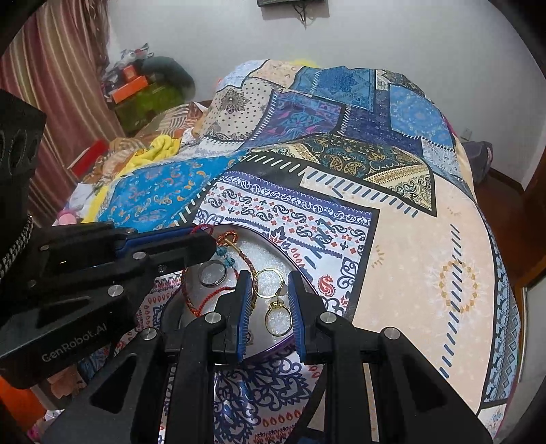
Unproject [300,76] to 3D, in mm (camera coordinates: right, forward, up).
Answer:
(111, 554, 485)

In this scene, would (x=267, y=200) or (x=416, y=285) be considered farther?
(x=267, y=200)

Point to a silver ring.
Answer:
[212,272]

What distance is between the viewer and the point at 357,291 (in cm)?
14.7

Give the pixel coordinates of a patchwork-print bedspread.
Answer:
[410,256]

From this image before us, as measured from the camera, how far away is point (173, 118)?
931mm

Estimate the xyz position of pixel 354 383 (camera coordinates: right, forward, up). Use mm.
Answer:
(26, 45, -46)

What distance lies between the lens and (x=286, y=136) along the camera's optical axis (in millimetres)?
364

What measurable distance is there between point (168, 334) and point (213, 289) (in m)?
0.065

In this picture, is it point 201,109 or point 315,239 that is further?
point 201,109

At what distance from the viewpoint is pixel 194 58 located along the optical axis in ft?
3.896

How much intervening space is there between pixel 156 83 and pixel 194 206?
1606mm

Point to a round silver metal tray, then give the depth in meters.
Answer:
(263, 336), 0.113 meters

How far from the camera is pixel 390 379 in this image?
0.147 ft

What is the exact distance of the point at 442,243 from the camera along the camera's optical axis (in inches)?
6.24

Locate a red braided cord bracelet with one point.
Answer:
(194,300)

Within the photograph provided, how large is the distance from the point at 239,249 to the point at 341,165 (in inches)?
5.82

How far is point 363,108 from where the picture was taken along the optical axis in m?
0.479

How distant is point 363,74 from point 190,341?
2.519ft

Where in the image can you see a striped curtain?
[65, 85]

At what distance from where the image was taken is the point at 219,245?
0.154 m

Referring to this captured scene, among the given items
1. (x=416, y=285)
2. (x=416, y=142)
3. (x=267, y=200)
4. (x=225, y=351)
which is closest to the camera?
(x=225, y=351)
